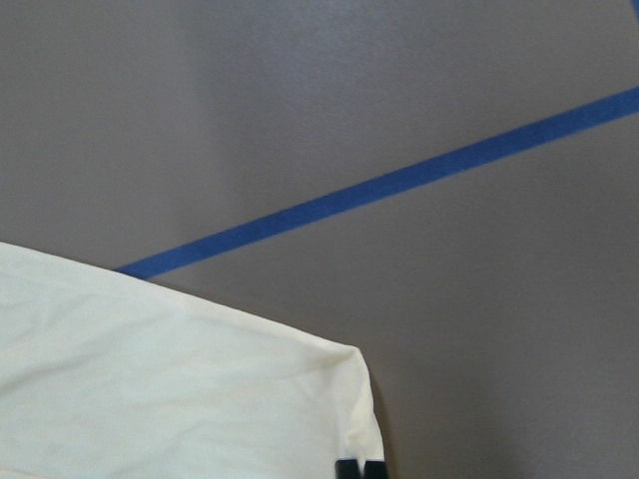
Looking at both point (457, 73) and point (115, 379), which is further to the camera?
point (115, 379)

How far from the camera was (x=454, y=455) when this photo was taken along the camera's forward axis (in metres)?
0.206

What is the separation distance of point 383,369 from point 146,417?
120 mm

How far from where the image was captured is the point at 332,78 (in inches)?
8.49

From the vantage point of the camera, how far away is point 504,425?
0.202 meters

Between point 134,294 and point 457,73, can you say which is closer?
point 457,73

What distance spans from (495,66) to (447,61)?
0.021 meters

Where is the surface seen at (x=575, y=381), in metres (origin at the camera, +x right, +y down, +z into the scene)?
(0.109, 0.062, 0.197)

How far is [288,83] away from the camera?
220mm

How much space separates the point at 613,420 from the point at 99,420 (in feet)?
0.788

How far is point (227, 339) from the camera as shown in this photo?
8.63 inches

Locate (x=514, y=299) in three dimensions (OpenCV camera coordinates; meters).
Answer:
(0.085, 0.027, 0.201)

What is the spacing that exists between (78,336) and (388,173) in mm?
175

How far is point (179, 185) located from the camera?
0.755ft

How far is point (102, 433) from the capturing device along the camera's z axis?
234mm

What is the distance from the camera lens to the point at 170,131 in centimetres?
23.1

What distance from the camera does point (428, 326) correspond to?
208mm

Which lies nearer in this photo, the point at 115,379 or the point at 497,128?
the point at 497,128

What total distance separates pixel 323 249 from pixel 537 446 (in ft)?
0.416

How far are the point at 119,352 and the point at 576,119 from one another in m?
0.238

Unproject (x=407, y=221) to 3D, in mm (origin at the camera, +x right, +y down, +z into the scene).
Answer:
(40, -8, 210)
